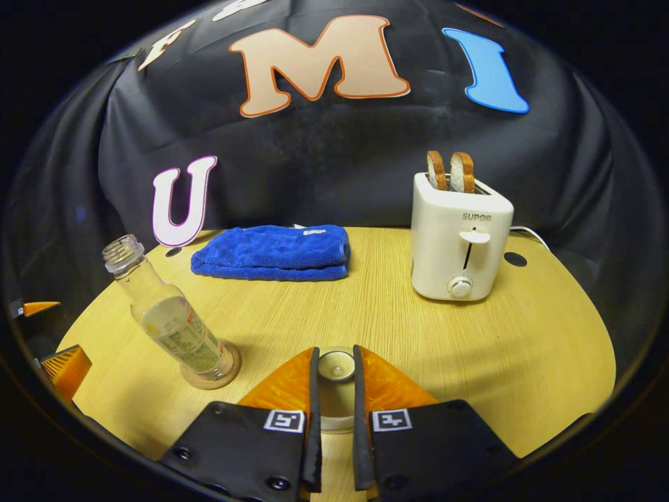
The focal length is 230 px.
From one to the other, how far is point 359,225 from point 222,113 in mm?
492

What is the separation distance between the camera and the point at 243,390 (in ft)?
0.62

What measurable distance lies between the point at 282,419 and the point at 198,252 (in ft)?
1.57

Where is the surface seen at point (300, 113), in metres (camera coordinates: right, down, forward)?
(-0.076, -0.348, 0.408)

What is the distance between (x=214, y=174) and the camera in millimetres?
544

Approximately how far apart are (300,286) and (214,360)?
0.663 feet

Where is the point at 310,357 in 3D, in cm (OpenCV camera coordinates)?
(-1.5, 7.6, 12.6)

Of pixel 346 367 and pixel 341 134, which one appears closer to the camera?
pixel 346 367

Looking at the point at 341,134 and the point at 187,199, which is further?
the point at 187,199

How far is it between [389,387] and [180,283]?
0.48m

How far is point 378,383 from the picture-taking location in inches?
3.81

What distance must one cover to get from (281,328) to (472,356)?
0.811 ft

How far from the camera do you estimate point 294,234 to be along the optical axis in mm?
493

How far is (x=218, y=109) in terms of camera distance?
398 millimetres

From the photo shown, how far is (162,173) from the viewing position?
54.2 cm

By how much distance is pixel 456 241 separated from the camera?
23.2 cm

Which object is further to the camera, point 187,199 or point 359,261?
point 187,199

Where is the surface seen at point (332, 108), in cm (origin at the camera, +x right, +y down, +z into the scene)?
(-0.6, -34.9, 39.0)

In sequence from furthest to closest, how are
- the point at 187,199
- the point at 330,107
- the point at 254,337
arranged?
the point at 187,199
the point at 330,107
the point at 254,337

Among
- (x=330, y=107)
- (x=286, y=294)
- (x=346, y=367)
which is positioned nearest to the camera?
(x=346, y=367)

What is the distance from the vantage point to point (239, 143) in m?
0.47

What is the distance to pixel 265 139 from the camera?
0.46 metres

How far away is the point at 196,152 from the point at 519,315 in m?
0.84
